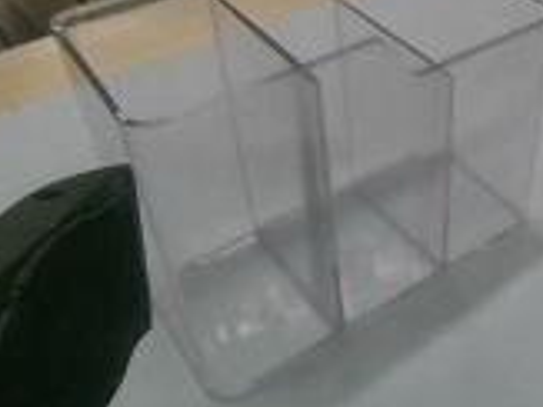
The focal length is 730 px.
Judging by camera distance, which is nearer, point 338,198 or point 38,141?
point 338,198

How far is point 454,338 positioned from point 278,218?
0.08 m

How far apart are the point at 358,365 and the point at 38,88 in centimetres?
25.7

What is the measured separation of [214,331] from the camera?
0.20 metres

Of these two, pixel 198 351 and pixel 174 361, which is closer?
pixel 198 351

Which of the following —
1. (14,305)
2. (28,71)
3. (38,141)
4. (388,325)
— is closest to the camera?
(14,305)

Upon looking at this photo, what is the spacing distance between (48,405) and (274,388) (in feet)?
0.49

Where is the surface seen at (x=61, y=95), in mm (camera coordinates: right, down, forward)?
(-94, -50, 351)

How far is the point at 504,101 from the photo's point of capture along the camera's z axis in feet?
0.68

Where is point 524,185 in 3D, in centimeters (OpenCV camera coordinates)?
(8.7, -0.6, 23.9)

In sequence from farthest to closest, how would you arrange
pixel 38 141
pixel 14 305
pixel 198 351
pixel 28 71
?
1. pixel 28 71
2. pixel 38 141
3. pixel 198 351
4. pixel 14 305

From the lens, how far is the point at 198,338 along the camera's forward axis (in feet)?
0.66

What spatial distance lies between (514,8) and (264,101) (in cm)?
9.8

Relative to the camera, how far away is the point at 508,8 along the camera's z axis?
0.21 m

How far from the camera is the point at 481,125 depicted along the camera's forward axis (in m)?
0.21

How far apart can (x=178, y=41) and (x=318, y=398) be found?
109 mm

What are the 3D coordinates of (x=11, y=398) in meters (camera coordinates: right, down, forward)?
(-0.022, 0.017, 0.071)

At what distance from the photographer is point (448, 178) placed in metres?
0.21

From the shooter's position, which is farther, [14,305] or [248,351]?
[248,351]

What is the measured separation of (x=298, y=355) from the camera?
0.23 meters

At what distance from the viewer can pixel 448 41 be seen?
0.24m

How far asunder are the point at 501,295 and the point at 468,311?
1.3 centimetres

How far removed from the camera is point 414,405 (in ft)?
0.69
